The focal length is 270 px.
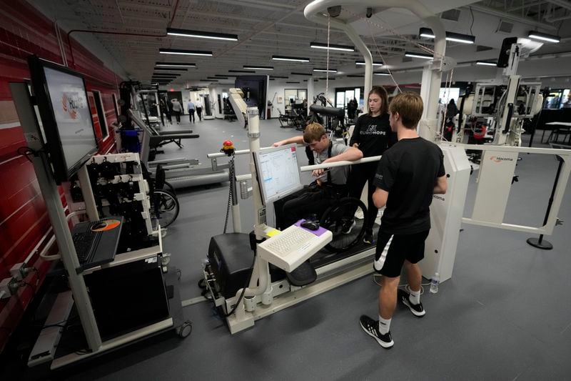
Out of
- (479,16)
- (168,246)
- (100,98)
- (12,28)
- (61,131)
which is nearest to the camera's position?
(61,131)

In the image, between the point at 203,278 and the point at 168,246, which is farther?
the point at 168,246

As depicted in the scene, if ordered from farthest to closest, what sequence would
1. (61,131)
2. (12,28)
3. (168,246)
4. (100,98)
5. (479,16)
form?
(479,16) → (100,98) → (168,246) → (12,28) → (61,131)

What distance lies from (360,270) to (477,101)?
680cm

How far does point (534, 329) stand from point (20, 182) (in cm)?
390

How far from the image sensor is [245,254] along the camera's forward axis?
6.69 feet

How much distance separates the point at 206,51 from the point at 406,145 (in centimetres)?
900

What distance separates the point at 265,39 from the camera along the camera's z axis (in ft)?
27.5

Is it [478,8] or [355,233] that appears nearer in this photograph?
[355,233]

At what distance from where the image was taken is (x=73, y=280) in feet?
4.73

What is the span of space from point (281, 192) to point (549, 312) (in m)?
2.26

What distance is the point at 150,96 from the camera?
52.5ft

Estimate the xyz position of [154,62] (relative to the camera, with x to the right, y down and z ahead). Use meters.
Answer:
(-5.56, -5.42, 11.37)

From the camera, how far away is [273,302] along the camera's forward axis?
212 centimetres

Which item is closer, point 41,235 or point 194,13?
point 41,235

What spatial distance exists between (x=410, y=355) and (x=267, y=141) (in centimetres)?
885

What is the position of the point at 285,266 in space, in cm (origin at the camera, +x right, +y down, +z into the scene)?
(0, 35, 124)

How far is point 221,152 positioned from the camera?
2.33 metres

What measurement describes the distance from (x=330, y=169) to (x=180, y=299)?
5.57 ft

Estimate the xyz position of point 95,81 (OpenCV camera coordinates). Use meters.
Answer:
(-3.84, -2.20, 5.43)

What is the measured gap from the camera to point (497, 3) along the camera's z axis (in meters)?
6.90

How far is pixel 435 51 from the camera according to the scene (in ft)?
7.22

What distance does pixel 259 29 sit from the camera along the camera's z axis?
7.20 m
